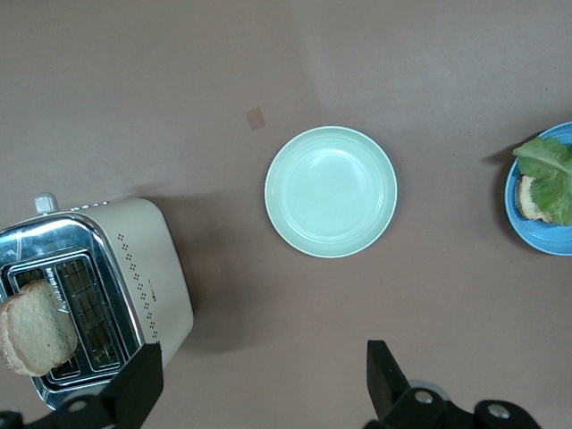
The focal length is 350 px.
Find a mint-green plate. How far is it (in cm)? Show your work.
Pixel: (331, 192)
Opposite edges: (264, 192), (397, 192)
Size in pixels = 397 - 264 = 133 px
Actual size ≈ 20.1 cm
Distance = focal length * actual size / size in pixels = 350 * 20.1 / 133 = 52.9 cm
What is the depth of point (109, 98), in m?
0.539
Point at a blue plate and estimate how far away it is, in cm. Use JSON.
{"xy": [536, 234], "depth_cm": 52.8}
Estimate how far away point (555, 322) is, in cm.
56.2
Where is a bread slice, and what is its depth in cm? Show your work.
Pixel: (37, 327)
Opposite edges: (12, 296), (54, 367)
Size in pixels = sqrt((54 - 12)^2 + (367 - 296)^2) = 82 px
Actual size ≈ 9.6 cm
Distance = focal length * actual size / size in pixels = 350 * 9.6 / 82 = 41.0 cm
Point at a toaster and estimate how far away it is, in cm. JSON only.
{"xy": [98, 295], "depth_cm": 39.9}
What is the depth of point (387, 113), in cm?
52.2
